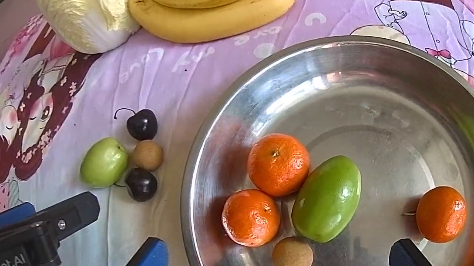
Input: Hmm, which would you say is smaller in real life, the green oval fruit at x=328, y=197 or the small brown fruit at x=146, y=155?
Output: the small brown fruit
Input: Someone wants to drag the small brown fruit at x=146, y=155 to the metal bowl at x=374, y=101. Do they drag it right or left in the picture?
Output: right
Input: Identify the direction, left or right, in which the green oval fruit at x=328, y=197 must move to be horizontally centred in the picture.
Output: left
